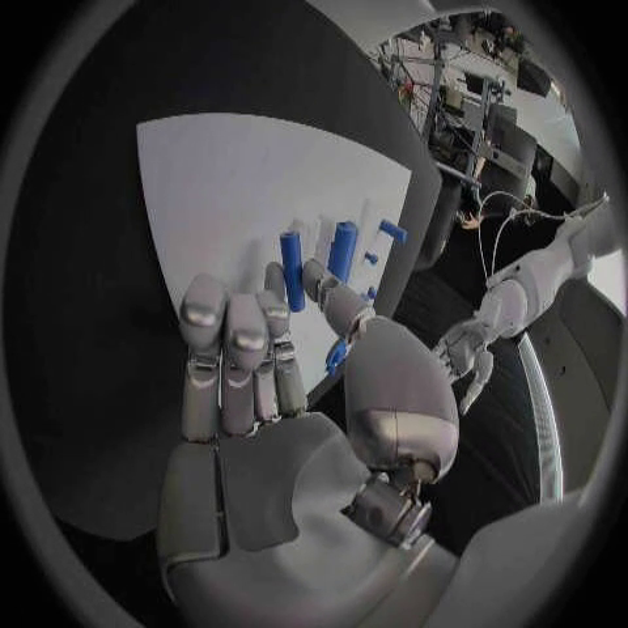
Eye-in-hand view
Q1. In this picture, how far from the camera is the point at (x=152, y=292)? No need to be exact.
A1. The depth is 9 centimeters.

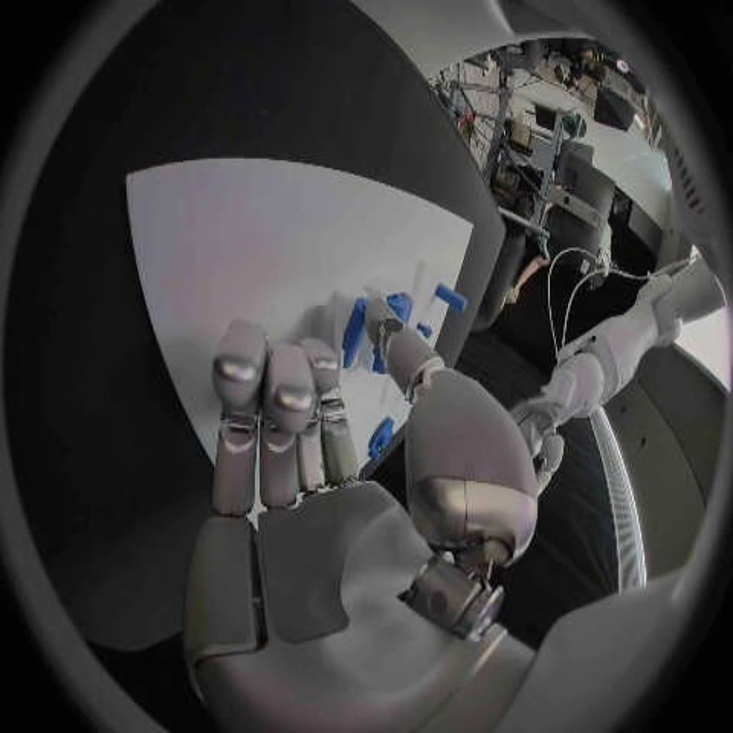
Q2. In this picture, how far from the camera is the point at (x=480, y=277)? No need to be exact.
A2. The depth is 46 centimeters.

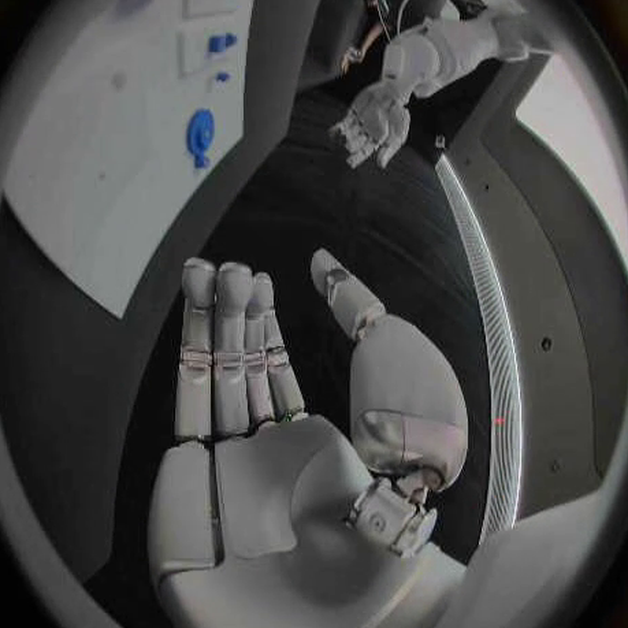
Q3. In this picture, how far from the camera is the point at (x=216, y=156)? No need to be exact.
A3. The depth is 28 centimeters.

